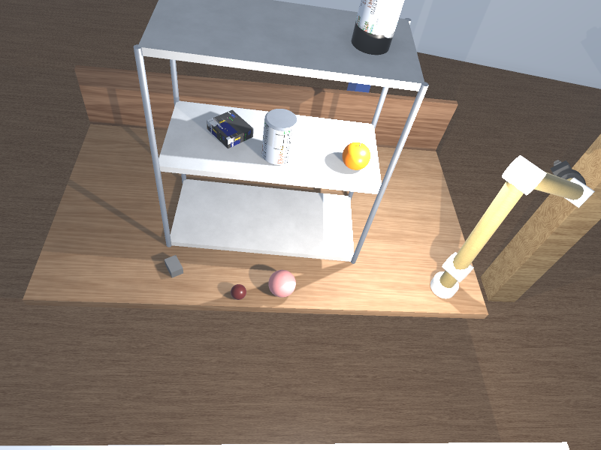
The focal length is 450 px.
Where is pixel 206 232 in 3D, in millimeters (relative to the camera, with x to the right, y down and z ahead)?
(-259, 20, 1256)

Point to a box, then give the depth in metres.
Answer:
(230, 129), 1.063 metres

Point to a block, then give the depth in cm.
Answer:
(173, 266), 116.5 cm

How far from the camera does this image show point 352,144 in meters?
1.04

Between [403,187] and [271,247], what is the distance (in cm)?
51.9

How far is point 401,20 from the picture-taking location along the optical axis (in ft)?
3.16

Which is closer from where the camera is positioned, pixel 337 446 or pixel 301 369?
pixel 337 446

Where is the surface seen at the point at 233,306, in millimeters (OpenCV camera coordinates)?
(-170, 206, 1147)

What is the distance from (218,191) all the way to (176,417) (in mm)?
998

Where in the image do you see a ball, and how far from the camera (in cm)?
(238, 292), 113.0 cm

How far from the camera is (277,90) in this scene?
4.714ft

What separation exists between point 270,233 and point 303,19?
1.906ft

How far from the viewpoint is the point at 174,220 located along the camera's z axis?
126.5 cm

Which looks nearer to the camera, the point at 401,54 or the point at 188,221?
the point at 401,54

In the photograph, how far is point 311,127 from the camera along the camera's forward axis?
45.26 inches

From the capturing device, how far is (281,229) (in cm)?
129.8

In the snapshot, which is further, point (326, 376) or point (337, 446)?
point (326, 376)

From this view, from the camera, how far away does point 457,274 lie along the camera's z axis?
1157mm

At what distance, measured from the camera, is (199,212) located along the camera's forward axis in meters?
1.29

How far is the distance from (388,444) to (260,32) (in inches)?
32.76
